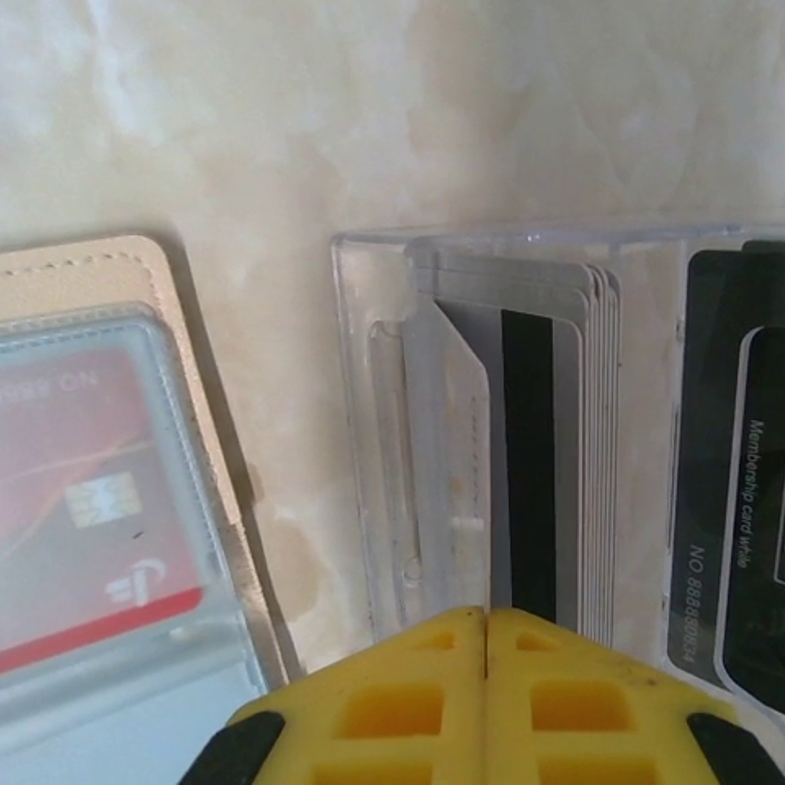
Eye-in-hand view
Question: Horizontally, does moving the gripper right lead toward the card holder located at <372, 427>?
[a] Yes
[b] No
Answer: [b] No

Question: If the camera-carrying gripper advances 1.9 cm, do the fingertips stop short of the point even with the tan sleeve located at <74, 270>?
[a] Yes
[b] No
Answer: [a] Yes

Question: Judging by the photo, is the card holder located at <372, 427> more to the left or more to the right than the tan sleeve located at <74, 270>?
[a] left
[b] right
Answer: [b] right

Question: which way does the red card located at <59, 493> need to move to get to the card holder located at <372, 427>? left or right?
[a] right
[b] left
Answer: [a] right

